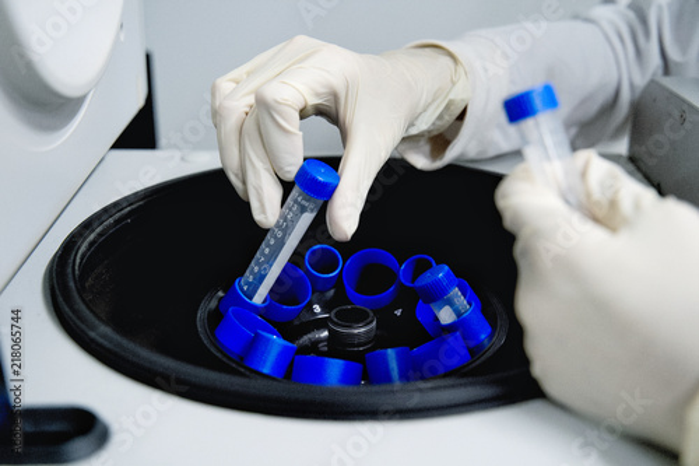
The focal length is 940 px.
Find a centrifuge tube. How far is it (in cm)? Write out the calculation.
Position in the image: (288, 227)
Opposite edges: (248, 298), (326, 164)
Apparent span = sqrt((326 - 248)**2 + (298 - 164)**2) = 155 px
Real span ~ 8.2 cm
Depth = focal length * real span / apparent span = 940 * 8.2 / 155 = 49.7 cm
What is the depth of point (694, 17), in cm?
68.3
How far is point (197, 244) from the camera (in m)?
0.573
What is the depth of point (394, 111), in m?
0.548
